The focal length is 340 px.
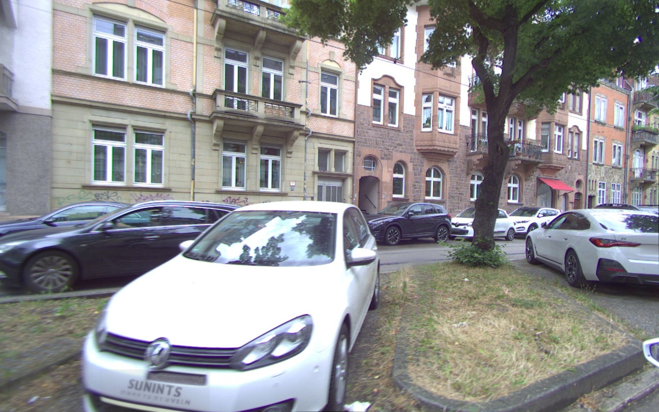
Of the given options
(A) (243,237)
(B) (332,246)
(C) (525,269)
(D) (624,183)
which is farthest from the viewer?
(D) (624,183)

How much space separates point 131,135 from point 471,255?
12.3 m

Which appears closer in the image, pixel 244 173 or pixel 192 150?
pixel 192 150

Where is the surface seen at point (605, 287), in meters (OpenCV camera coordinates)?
(4.72, 1.31, 5.82)

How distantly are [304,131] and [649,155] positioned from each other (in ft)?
134

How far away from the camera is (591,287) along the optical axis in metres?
5.96

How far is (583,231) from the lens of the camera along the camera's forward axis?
6.17 meters

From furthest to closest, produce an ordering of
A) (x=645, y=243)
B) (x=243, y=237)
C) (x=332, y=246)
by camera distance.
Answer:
(x=645, y=243) > (x=243, y=237) > (x=332, y=246)

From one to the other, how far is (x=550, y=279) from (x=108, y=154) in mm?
13937

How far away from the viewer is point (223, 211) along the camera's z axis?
3599mm

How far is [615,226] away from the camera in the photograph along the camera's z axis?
5681 millimetres

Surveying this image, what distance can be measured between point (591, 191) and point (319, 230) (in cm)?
3453

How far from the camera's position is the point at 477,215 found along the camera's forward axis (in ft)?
24.4

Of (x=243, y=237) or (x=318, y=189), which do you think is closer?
(x=243, y=237)

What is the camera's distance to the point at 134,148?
42.5ft

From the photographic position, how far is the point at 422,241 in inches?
541

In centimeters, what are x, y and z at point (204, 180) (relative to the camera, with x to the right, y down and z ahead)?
(-513, -108, 1358)

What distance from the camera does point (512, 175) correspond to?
985 inches

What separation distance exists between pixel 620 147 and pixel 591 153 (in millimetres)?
5178

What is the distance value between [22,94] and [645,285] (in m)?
17.0

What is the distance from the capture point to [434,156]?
20.1m

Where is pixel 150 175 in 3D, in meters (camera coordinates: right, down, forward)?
(-7.00, -1.20, 13.03)

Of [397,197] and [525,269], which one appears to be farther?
[397,197]
